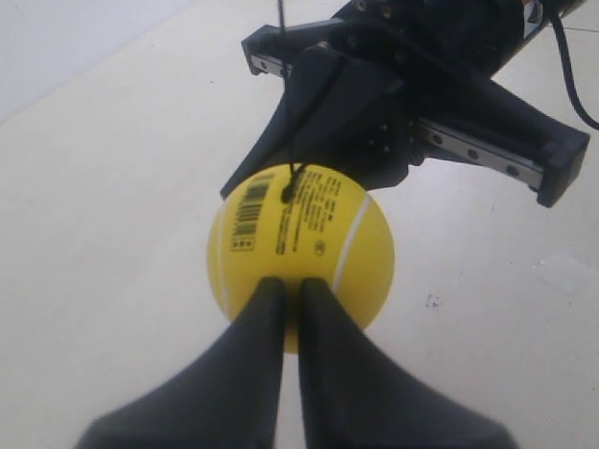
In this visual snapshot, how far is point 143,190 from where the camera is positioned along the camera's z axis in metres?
0.453

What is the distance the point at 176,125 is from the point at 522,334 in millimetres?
407

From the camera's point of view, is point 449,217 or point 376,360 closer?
point 376,360

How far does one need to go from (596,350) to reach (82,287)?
0.359 meters

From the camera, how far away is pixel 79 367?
32.1 cm

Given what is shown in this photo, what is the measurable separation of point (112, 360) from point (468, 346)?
0.765 feet

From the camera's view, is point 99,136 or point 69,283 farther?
point 99,136

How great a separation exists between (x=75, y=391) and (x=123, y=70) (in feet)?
1.587

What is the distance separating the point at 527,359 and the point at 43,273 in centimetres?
35.9

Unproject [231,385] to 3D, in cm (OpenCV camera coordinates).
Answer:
(-1.0, 2.3, 6.8)

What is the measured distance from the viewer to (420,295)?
33.7 centimetres

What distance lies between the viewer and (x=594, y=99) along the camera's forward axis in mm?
496

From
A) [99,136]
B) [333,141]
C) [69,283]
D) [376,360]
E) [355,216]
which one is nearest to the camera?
[376,360]

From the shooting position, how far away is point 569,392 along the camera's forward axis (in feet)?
0.917

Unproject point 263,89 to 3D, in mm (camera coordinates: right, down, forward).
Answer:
(-45, -167, 580)

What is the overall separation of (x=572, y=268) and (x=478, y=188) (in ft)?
0.332

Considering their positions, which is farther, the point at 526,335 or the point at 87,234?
the point at 87,234

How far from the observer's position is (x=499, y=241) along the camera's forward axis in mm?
367

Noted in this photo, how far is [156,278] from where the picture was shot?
0.370 metres

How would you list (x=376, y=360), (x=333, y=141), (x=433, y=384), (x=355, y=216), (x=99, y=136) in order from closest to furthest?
1. (x=376, y=360)
2. (x=355, y=216)
3. (x=333, y=141)
4. (x=433, y=384)
5. (x=99, y=136)

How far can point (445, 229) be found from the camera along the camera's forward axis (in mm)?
380

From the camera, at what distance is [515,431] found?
0.877 ft

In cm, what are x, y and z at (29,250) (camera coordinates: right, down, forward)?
(-23.0, 2.2, 40.7)
